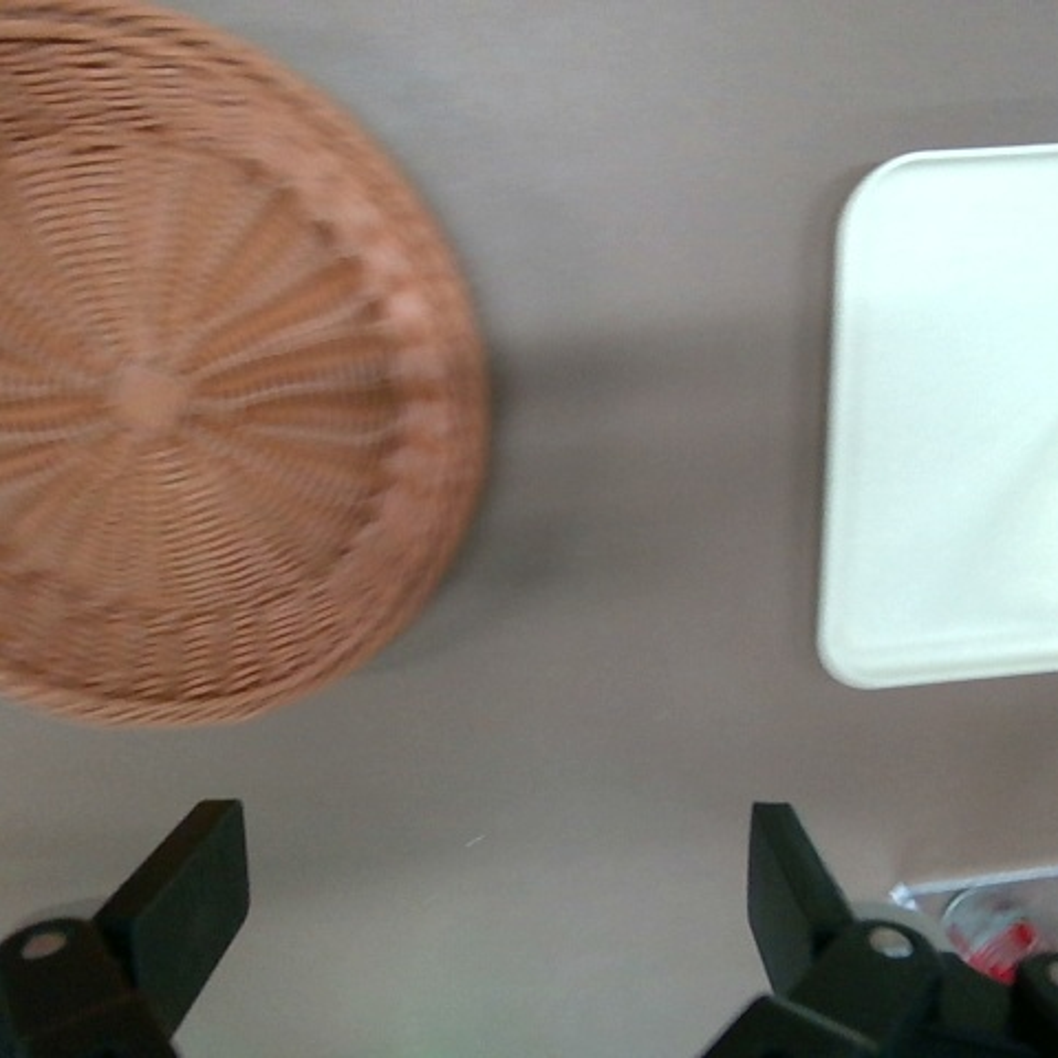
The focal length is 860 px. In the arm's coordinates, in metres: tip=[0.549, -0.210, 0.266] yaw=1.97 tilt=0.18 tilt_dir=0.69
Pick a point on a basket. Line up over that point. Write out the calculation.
Basket: pixel (144, 439)
Where the gripper would land: (510, 468)
Offset right in the picture ≈ -0.168 m
Offset up in the picture ≈ 0.021 m
Picture right, in the arm's axes = (cos(yaw), sin(yaw)) = (cos(1.97), sin(1.97)) = (-0.389, 0.921)
Picture up, in the arm's axes = (-sin(yaw), cos(yaw)) = (-0.921, -0.389)
Move = offset right * picture right + offset up * picture up = -0.168 * (-0.389, 0.921) + 0.021 * (-0.921, -0.389) = (0.046, -0.163) m
New position = tip + move = (0.549, -0.210) + (0.046, -0.163) = (0.595, -0.373) m
Length of the move = sqrt(0.046^2 + (-0.163)^2) = 0.169 m
Already lined up (within 0.02 m)? 0.169 >= 0.02, so no
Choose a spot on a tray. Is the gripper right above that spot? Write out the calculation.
Tray: pixel (984, 439)
Where the gripper would land: (510, 468)
Offset right in the picture ≈ 0.236 m
Offset up in the picture ≈ 0.008 m
Picture right, in the arm's axes = (cos(yaw), sin(yaw)) = (cos(1.97), sin(1.97)) = (-0.389, 0.921)
Picture up, in the arm's axes = (-sin(yaw), cos(yaw)) = (-0.921, -0.389)
Move = offset right * picture right + offset up * picture up = 0.236 * (-0.389, 0.921) + 0.008 * (-0.921, -0.389) = (-0.099, 0.214) m
New position = tip + move = (0.549, -0.210) + (-0.099, 0.214) = (0.450, 0.004) m
Length of the move = sqrt((-0.099)^2 + 0.214^2) = 0.236 m
Lined up (within 0.02 m)? 0.236 >= 0.02, so no
